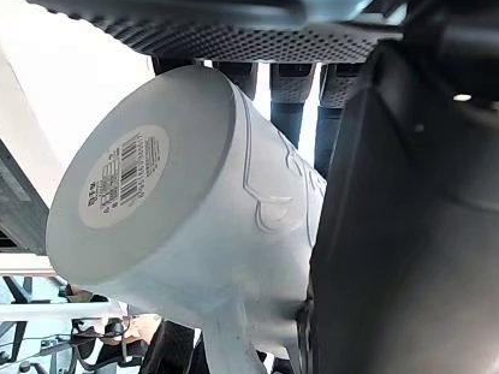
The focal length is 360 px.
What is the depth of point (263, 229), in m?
0.092
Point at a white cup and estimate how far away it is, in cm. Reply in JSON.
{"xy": [185, 209], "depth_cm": 8.1}
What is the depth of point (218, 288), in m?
0.091
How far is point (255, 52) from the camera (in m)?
0.092
